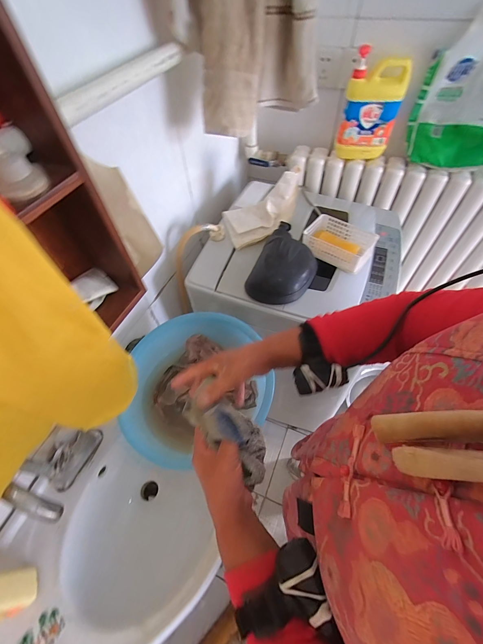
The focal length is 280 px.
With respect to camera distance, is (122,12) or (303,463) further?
(122,12)

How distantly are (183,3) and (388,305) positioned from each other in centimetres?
62.0

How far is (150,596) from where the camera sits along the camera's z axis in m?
0.49

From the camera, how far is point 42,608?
0.49 meters

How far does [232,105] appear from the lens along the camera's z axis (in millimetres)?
560

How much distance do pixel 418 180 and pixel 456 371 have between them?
0.84 m

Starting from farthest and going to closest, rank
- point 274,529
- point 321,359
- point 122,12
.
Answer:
point 274,529 → point 122,12 → point 321,359

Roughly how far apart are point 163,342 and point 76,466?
324mm

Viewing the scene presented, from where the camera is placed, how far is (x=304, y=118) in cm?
87.3

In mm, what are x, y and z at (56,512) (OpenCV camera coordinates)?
(-252, 260, 383)

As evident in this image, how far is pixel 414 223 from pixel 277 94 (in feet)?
2.07

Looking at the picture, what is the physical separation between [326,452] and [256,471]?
106mm

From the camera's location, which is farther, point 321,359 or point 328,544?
point 321,359

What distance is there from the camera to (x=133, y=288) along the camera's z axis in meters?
0.54

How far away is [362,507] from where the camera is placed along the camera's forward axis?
0.776 feet

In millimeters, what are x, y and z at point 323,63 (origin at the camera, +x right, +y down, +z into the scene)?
(230, -729, 793)

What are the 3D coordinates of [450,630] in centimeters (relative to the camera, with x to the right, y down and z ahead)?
(11.9, 17.6, 16.0)

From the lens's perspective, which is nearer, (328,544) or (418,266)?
(328,544)

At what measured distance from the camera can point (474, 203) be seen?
832 millimetres

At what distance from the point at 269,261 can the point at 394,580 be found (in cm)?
57.1

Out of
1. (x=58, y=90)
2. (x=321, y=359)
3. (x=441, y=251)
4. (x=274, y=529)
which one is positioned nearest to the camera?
(x=321, y=359)

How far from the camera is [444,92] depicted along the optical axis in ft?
2.41

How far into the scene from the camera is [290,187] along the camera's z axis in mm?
723
